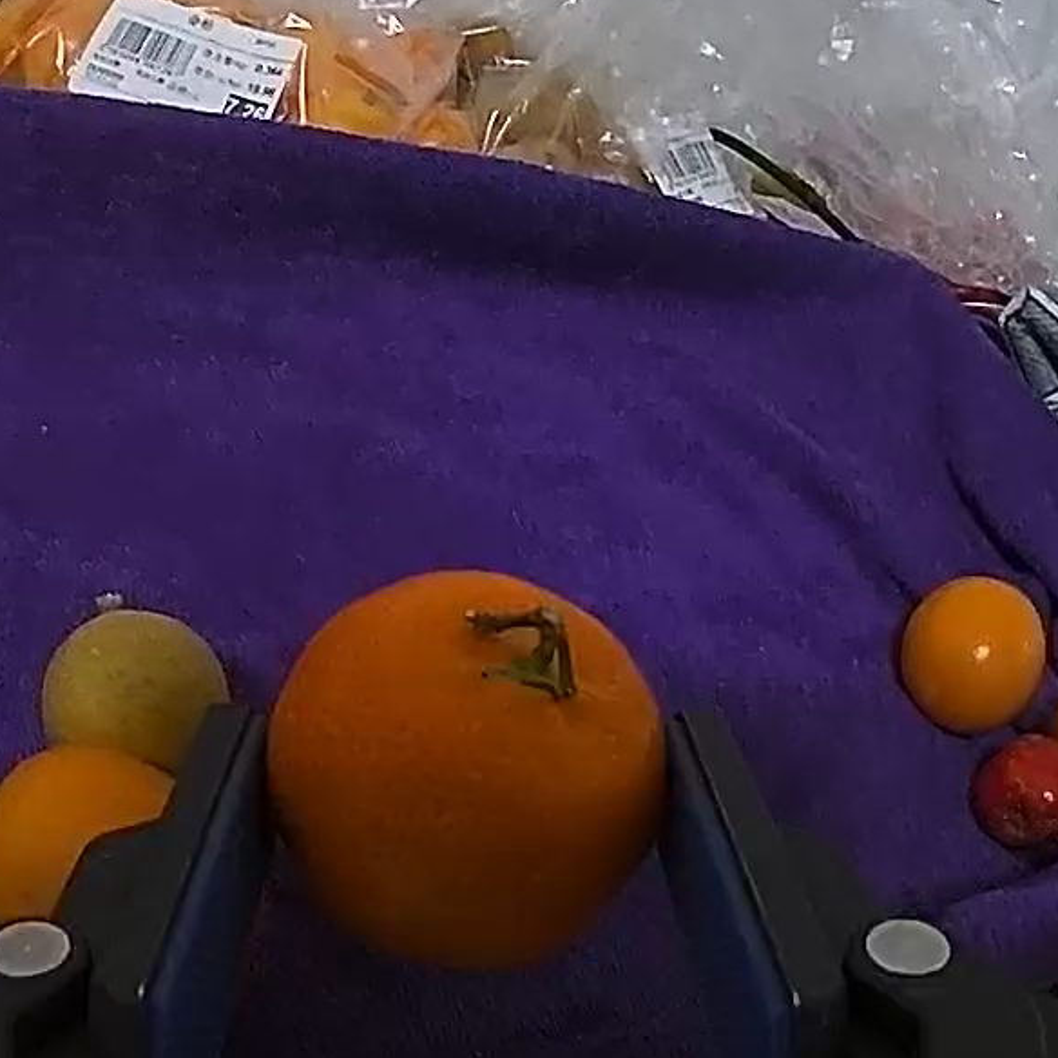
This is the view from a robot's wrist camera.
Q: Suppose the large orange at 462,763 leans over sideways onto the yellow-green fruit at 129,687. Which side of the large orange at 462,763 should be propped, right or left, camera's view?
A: Left.
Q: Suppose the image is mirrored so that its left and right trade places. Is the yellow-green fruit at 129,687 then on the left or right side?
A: Right.
